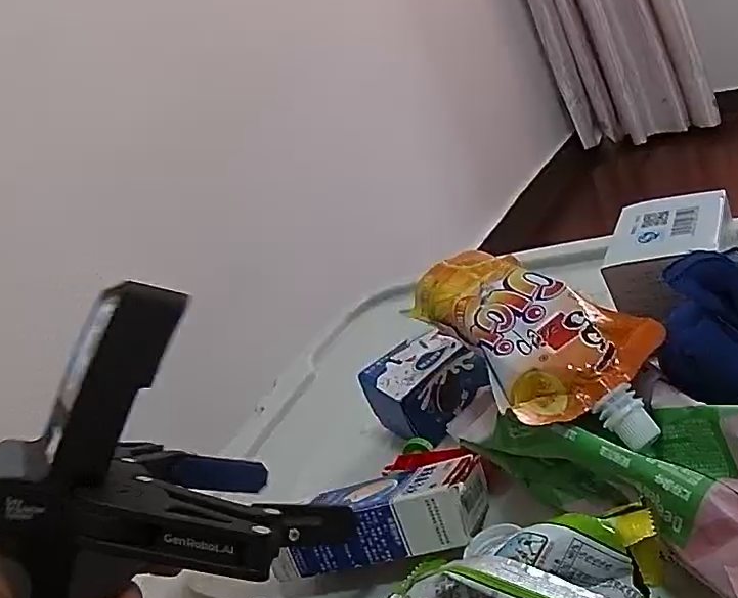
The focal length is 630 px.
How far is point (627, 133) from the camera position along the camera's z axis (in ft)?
6.296

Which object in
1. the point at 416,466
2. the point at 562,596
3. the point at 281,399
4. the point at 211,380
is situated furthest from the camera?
the point at 211,380

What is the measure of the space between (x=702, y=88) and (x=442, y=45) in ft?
2.947

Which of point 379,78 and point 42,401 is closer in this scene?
point 42,401

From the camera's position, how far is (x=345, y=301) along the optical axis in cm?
108.6

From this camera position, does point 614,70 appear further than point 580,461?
Yes

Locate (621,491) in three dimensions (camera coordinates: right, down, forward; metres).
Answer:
(0.084, 0.064, 0.191)

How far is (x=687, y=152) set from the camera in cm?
166.4

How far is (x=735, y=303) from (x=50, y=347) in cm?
70.4

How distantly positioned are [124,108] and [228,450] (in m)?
0.559

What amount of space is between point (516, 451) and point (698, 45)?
2.058 meters

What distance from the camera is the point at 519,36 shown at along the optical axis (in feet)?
5.966

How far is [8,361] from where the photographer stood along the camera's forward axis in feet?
2.086

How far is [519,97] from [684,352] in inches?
66.05

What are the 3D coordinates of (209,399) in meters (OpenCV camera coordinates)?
(-0.223, 0.127, 0.842)

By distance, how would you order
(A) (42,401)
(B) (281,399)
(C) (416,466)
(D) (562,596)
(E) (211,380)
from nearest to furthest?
(D) (562,596), (C) (416,466), (B) (281,399), (A) (42,401), (E) (211,380)

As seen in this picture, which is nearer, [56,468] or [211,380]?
[56,468]

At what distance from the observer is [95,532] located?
190 millimetres

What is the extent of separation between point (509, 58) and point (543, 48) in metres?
0.289

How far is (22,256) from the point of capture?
66.7 cm

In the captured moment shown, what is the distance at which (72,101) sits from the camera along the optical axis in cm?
73.2

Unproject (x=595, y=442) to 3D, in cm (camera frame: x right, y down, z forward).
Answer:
(7.6, 4.8, 19.8)

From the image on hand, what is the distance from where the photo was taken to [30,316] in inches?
26.22
